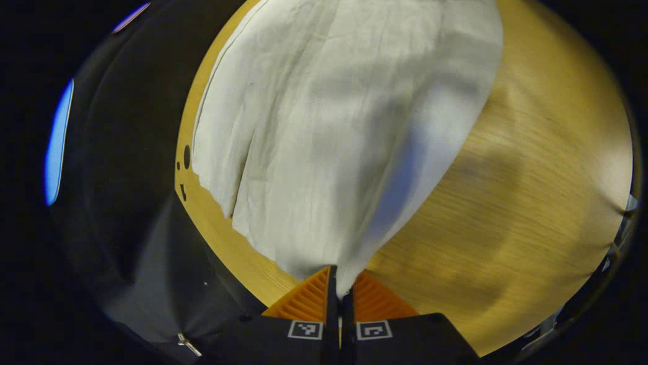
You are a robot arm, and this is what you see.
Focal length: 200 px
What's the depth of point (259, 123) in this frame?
17.2 centimetres.

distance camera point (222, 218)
25.8 centimetres.

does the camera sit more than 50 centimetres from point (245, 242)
No.

